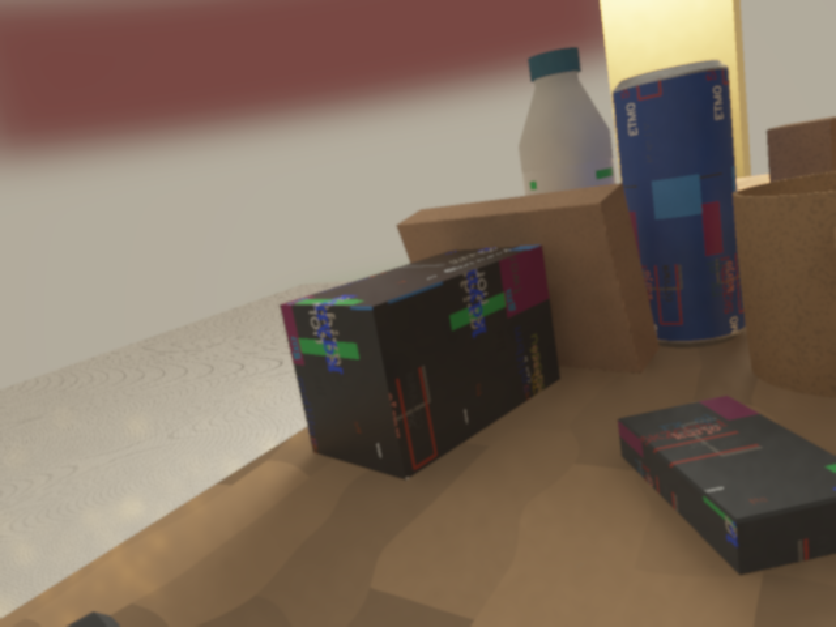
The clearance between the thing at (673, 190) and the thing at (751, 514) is 9.7 centimeters.
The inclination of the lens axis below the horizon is 12 deg.
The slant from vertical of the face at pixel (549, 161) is 0 deg.
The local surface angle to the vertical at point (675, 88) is 0 deg.
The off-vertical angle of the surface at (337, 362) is 0 deg.
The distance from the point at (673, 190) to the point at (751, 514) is 18.4 centimeters.
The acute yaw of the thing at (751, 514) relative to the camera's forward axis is 3 deg.
